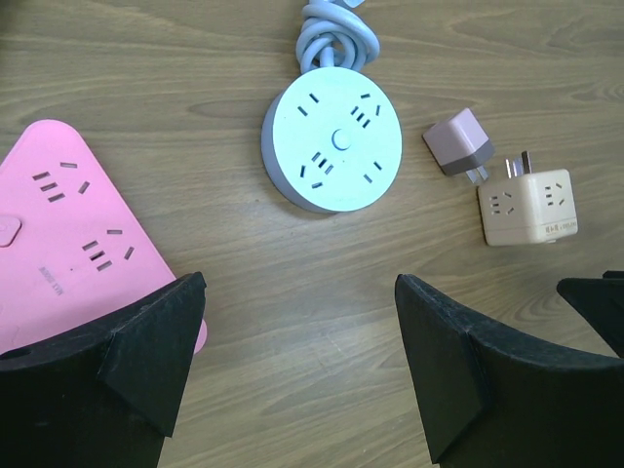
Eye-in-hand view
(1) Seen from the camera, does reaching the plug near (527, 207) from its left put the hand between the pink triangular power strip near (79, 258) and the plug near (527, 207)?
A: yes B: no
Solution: A
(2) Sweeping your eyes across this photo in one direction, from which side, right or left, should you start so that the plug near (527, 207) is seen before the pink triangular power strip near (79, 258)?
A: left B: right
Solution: B
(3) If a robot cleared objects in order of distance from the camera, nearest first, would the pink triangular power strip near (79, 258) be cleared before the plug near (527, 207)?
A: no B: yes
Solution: B
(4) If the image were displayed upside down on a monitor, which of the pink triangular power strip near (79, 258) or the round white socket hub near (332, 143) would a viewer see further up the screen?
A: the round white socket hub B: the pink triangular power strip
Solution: B
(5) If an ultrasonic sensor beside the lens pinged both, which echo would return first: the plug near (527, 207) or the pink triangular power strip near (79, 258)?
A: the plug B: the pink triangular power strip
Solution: B
